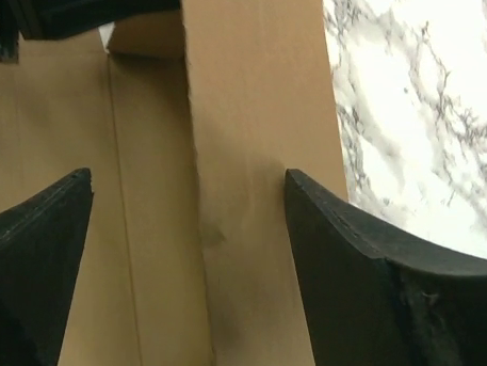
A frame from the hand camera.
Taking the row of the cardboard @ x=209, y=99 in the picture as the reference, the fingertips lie below it.
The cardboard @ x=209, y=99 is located 2.9 centimetres from the end effector's fingertips.
